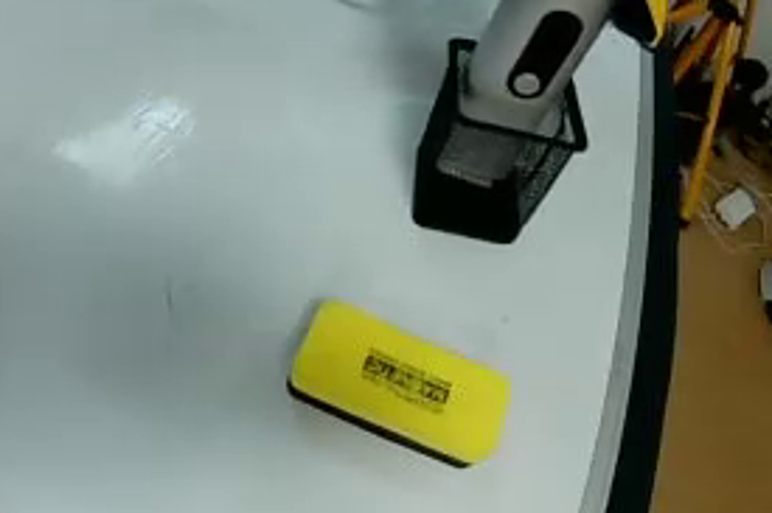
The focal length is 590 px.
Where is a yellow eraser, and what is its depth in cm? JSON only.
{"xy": [402, 388], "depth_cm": 29.0}
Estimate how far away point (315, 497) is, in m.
0.277
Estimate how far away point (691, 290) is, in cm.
151.9
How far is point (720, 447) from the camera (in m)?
1.283
